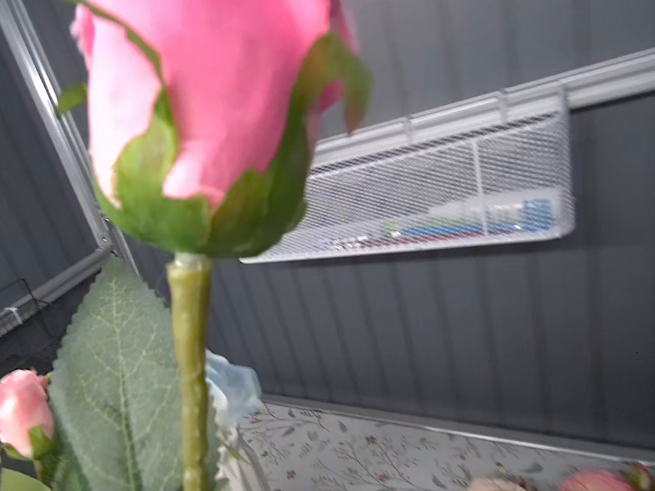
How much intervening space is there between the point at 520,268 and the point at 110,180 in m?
0.650

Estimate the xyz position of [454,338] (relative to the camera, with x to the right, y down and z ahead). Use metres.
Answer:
(0.181, 0.137, 0.731)

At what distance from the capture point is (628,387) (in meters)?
0.675

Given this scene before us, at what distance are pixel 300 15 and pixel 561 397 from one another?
75.6cm

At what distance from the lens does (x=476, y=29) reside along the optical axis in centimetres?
54.9

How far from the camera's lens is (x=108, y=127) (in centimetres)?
6.1

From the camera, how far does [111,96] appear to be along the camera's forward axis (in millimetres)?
59

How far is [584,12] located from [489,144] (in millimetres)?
142

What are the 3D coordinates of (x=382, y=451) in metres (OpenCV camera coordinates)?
(0.081, 0.318, 0.734)

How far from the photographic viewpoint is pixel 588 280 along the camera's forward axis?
2.076 feet

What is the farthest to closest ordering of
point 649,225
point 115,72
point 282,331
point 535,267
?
1. point 282,331
2. point 535,267
3. point 649,225
4. point 115,72

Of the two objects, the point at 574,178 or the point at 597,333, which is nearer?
the point at 574,178

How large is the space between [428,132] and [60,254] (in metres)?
0.720

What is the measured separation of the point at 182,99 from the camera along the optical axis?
0.196 ft

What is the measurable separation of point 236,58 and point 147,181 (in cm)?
2.1

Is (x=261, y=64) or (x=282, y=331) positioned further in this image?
(x=282, y=331)

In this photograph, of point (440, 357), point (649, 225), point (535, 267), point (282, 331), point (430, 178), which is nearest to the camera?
point (430, 178)

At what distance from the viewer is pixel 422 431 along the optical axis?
759mm

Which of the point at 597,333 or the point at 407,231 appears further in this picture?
the point at 597,333

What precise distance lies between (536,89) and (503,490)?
42.7 cm

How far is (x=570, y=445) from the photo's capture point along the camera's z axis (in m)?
0.710

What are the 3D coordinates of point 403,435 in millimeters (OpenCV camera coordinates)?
(116, 299, 758)

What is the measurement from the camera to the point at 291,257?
609mm
